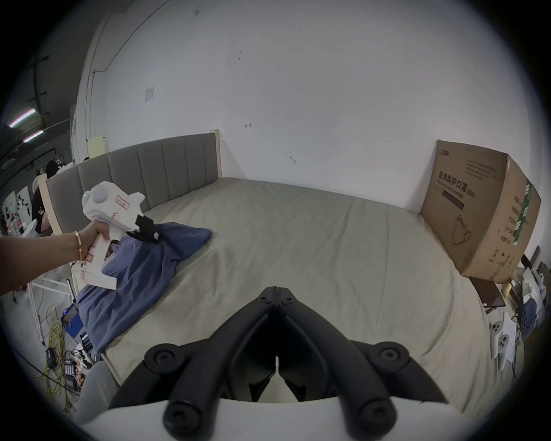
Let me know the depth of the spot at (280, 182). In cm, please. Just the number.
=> 110.8
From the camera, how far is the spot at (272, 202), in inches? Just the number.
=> 31.0
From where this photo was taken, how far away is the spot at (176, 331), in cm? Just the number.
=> 23.4
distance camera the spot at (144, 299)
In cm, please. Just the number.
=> 26.8
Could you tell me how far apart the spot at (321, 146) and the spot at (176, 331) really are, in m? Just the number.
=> 1.055
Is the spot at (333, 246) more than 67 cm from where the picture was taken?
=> nope
